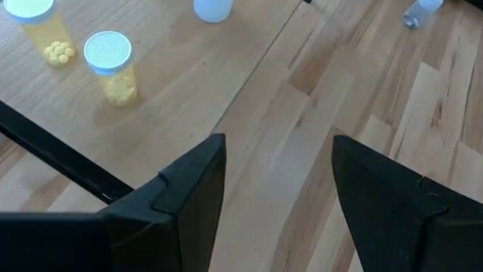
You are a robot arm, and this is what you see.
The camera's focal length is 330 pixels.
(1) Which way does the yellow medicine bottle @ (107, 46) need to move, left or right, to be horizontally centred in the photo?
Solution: right
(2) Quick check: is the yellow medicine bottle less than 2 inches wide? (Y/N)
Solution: Y
